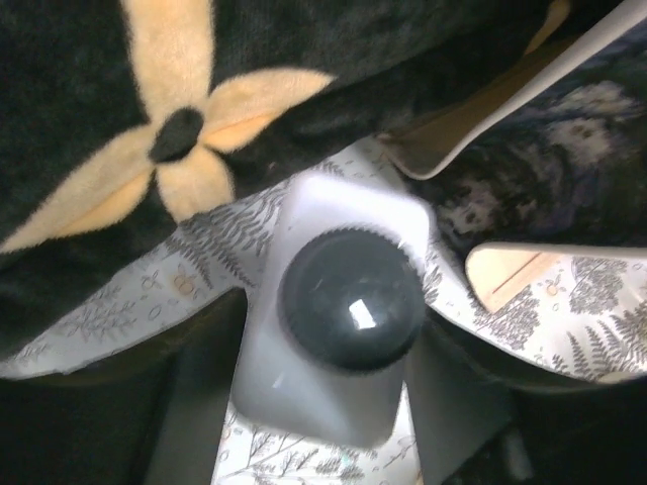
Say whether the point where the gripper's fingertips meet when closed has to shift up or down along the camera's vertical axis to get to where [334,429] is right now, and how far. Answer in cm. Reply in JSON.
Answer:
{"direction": "down", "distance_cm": 2.9}

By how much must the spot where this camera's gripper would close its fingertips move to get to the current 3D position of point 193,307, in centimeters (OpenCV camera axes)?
(-8.2, 2.0, 10.5)

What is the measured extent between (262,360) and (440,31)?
0.182 meters

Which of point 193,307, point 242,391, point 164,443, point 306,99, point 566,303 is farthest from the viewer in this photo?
point 566,303

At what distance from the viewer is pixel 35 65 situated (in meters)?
0.104

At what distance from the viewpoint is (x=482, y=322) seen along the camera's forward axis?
11.47 inches

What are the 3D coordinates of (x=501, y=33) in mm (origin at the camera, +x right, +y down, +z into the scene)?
(100, -122, 220)

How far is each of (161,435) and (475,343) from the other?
72mm

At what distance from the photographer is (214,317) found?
110 mm

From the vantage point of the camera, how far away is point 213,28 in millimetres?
131

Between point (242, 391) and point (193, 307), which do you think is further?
point (193, 307)

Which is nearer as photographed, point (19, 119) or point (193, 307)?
point (19, 119)

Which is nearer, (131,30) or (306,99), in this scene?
(131,30)

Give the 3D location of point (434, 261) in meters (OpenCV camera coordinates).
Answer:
(0.080, 0.010, 0.293)

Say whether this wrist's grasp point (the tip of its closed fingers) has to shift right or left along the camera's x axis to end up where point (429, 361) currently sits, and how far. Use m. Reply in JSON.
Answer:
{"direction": "right", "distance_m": 0.028}

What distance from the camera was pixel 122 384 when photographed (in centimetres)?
6.2

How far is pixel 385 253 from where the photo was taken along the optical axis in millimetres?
92

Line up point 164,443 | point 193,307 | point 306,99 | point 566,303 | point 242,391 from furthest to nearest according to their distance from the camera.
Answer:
point 566,303
point 193,307
point 306,99
point 242,391
point 164,443

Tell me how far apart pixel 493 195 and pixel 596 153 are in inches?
2.87

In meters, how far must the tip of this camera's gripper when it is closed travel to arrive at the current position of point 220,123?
0.087

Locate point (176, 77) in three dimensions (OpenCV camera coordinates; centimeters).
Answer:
(-5.2, -6.0, 13.6)

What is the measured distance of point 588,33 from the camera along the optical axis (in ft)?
0.457

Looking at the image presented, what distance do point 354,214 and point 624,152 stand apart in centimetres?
17.5

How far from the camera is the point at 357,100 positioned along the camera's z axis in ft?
0.645

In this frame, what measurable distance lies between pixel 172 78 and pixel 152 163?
4.1 centimetres

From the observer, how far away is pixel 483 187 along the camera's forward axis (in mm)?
279
